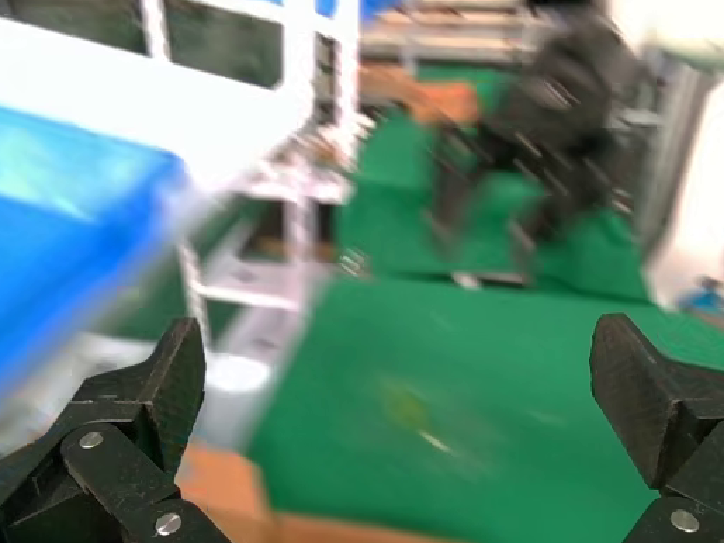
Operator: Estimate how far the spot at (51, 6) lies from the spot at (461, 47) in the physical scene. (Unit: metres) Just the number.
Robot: 3.15
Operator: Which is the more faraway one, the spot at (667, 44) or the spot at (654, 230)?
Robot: spot at (654, 230)
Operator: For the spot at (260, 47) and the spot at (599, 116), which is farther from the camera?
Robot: spot at (260, 47)
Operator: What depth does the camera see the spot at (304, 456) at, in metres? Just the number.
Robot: 0.62
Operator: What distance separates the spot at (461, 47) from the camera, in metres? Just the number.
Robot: 2.42
